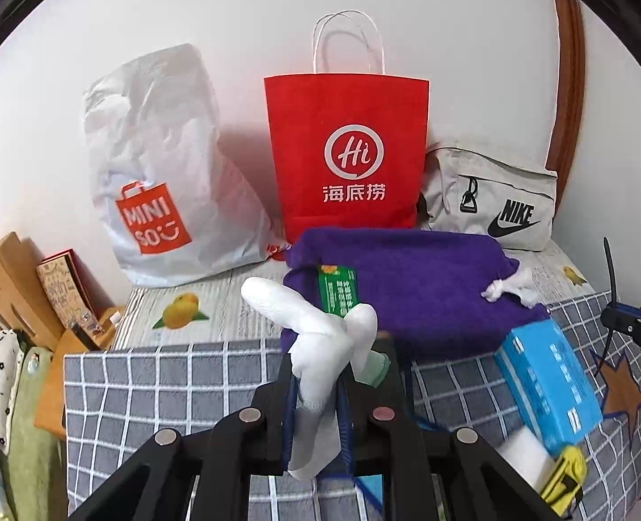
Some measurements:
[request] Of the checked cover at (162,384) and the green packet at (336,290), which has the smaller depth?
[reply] the checked cover
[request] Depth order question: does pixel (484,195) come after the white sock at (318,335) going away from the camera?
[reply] yes
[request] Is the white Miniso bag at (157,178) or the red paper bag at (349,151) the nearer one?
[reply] the white Miniso bag
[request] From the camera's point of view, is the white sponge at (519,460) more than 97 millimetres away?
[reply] yes
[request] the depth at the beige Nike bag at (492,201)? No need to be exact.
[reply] 410 millimetres
